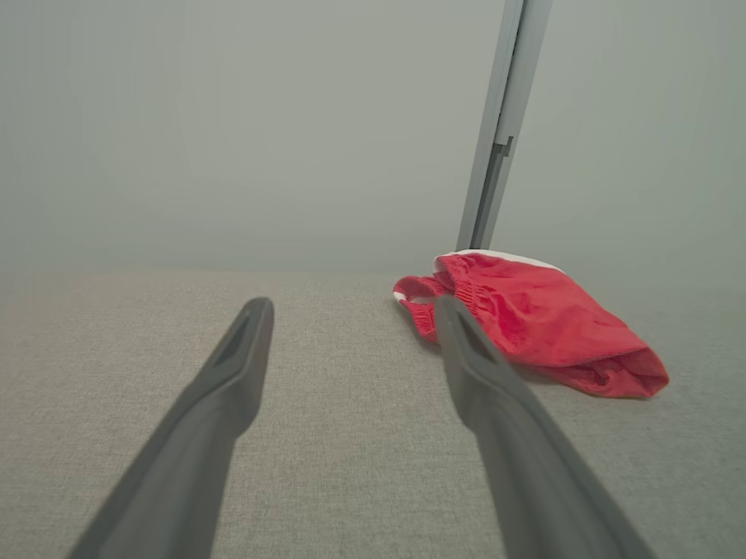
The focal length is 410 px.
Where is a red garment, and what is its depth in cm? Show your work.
Location: (557, 334)
Endpoints: (409, 276), (658, 358)
Size in pixels = √((658 − 409)² + (358 − 276)²) = 262 px
Real size ≈ 20.1 cm
Depth = focal length × real size / size in pixels = 410 × 20.1 / 262 = 31.5 cm
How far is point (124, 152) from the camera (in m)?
0.629
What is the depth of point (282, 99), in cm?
62.3
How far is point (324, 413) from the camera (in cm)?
26.2
